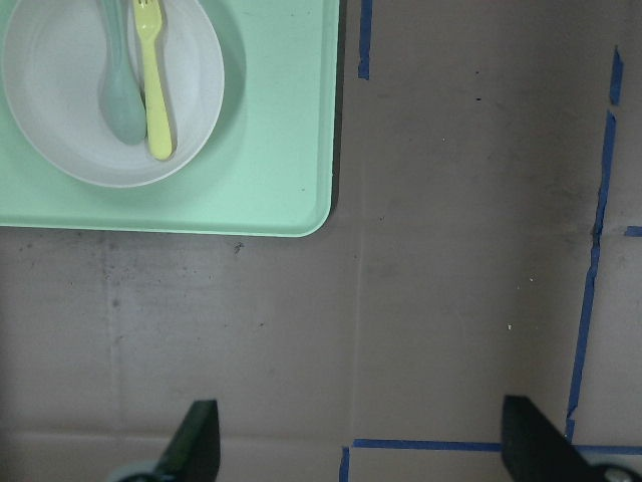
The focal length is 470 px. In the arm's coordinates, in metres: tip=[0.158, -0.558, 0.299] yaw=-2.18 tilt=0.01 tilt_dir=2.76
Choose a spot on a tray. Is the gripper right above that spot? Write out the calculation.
Tray: pixel (271, 152)
Where the gripper would land: (337, 265)
Error right in the picture ≈ -0.060 m
Error up in the picture ≈ 0.112 m
Picture right, in the arm's axes = (cos(yaw), sin(yaw)) = (cos(-2.18), sin(-2.18)) = (-0.572, -0.820)
Picture up, in the arm's axes = (-sin(yaw), cos(yaw)) = (0.820, -0.572)
Move = error right * picture right + error up * picture up = -0.060 * (-0.572, -0.820) + 0.112 * (0.820, -0.572) = (0.126, -0.015) m
New position = tip + move = (0.158, -0.558) + (0.126, -0.015) = (0.284, -0.573) m
Length of the move = sqrt(0.126^2 + (-0.015)^2) = 0.127 m
Lined up (within 0.02 m)? 0.127 >= 0.02, so no
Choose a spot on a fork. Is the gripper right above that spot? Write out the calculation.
Fork: pixel (150, 91)
Where the gripper would land: (337, 265)
Error right in the picture ≈ -0.166 m
Error up in the picture ≈ 0.168 m
Picture right, in the arm's axes = (cos(yaw), sin(yaw)) = (cos(-2.18), sin(-2.18)) = (-0.572, -0.820)
Picture up, in the arm's axes = (-sin(yaw), cos(yaw)) = (0.820, -0.572)
Move = error right * picture right + error up * picture up = -0.166 * (-0.572, -0.820) + 0.168 * (0.820, -0.572) = (0.233, 0.040) m
New position = tip + move = (0.158, -0.558) + (0.233, 0.040) = (0.391, -0.518) m
Length of the move = sqrt(0.233^2 + 0.040^2) = 0.236 m
Lined up (within 0.02 m)? 0.236 >= 0.02, so no
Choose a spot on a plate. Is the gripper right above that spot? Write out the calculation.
Plate: pixel (61, 110)
Where the gripper would land: (337, 265)
Error right in the picture ≈ -0.255 m
Error up in the picture ≈ 0.156 m
Picture right, in the arm's axes = (cos(yaw), sin(yaw)) = (cos(-2.18), sin(-2.18)) = (-0.572, -0.820)
Picture up, in the arm's axes = (-sin(yaw), cos(yaw)) = (0.820, -0.572)
Move = error right * picture right + error up * picture up = -0.255 * (-0.572, -0.820) + 0.156 * (0.820, -0.572) = (0.274, 0.120) m
New position = tip + move = (0.158, -0.558) + (0.274, 0.120) = (0.432, -0.438) m
Length of the move = sqrt(0.274^2 + 0.120^2) = 0.299 m
Lined up (within 0.02 m)? 0.299 >= 0.02, so no
